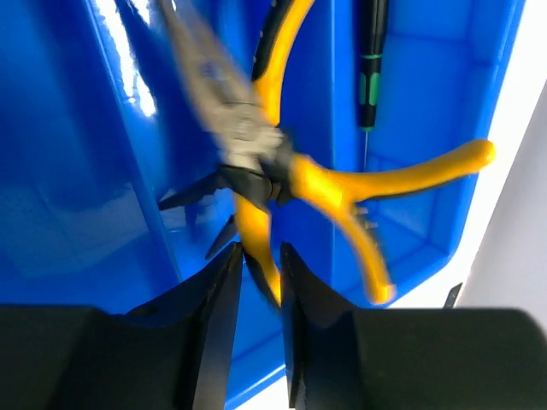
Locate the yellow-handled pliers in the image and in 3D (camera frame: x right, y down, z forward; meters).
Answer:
(316, 183), at (0.016, -0.010, 0.127)

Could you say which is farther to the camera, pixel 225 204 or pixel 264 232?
pixel 225 204

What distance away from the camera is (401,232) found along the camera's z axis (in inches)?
9.52

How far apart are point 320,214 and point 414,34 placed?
0.367ft

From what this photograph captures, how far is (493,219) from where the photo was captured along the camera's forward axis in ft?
1.622

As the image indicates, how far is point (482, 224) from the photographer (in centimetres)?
44.6

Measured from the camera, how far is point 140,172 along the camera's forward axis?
16.5 cm

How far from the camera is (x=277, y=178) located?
12.5 centimetres

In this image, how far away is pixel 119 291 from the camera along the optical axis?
19.5 cm

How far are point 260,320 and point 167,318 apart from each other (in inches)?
5.27

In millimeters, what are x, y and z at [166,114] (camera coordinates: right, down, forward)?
(-53, -47, 163)

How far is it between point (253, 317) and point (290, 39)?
0.476 ft

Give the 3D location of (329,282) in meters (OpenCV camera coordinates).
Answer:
(0.033, 0.042, 0.196)

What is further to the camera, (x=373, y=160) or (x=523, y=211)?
(x=523, y=211)

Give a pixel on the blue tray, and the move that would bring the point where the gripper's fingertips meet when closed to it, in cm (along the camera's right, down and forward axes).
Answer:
[76,171], offset (-8.5, -3.5, 0.5)

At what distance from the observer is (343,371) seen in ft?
0.138

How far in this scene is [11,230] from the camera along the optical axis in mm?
151

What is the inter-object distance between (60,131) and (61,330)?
0.140m

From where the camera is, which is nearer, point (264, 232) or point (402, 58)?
point (264, 232)
